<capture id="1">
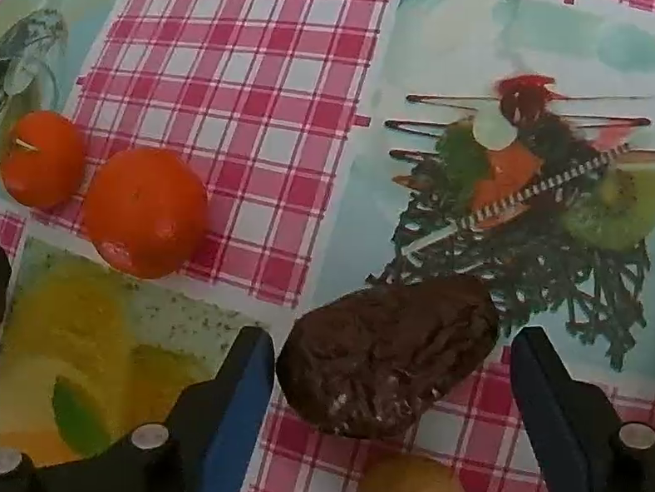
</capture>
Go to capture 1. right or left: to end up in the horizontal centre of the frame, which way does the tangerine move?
right
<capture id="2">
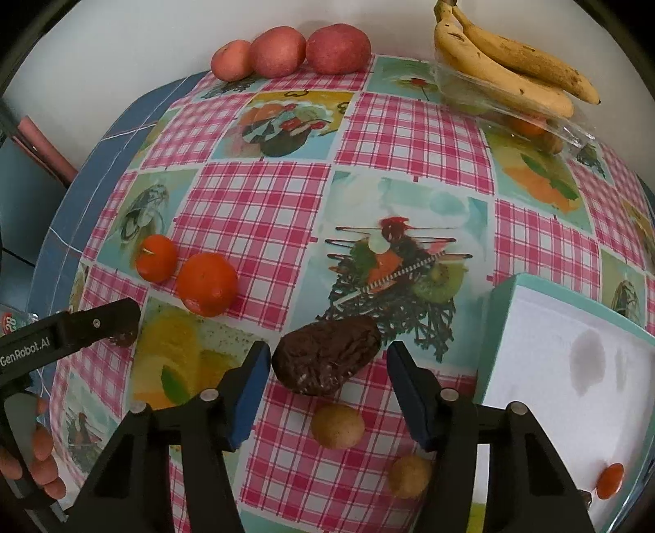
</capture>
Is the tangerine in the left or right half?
left
